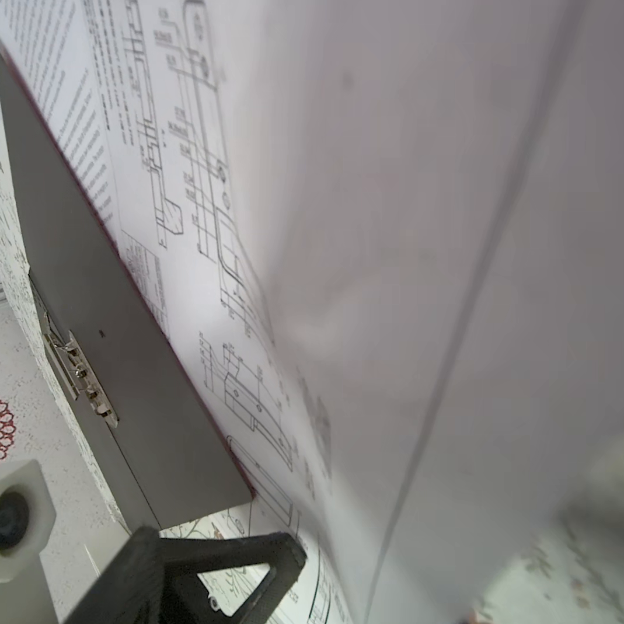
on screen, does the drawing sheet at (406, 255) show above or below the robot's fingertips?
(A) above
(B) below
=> (A) above
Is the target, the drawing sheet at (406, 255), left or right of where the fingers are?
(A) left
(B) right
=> (B) right
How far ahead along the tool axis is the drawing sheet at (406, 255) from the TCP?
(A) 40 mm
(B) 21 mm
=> (B) 21 mm
